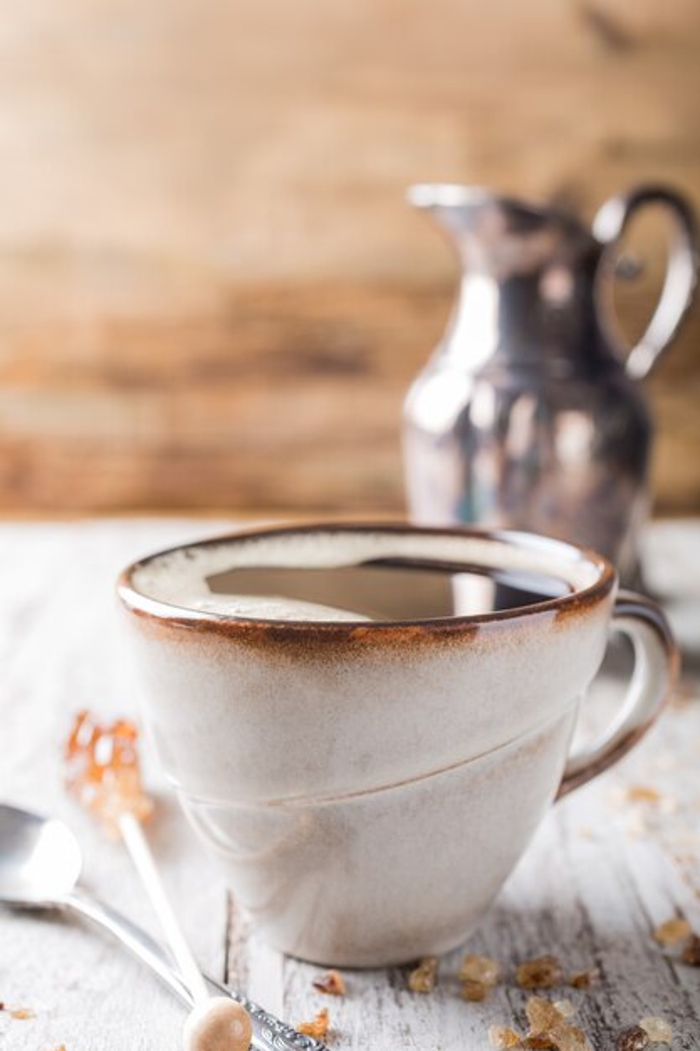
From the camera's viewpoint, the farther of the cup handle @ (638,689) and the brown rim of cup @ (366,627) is the cup handle.
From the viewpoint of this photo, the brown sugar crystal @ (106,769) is 46.7 cm away.
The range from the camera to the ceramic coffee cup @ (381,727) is 36.0 cm.
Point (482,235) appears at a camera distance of 61.7 cm.
